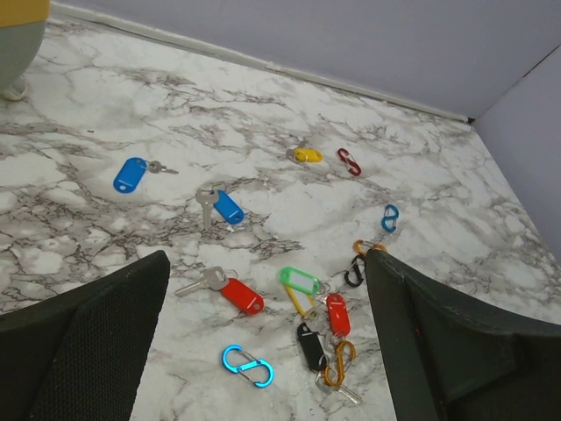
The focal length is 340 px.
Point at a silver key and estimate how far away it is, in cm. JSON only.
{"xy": [213, 278], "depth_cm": 34.2}
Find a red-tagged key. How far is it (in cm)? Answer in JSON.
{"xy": [237, 291], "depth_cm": 34.0}
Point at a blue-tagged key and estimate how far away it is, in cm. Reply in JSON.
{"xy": [133, 170], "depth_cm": 36.7}
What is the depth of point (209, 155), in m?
0.426
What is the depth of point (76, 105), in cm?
38.2
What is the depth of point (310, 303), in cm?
37.4
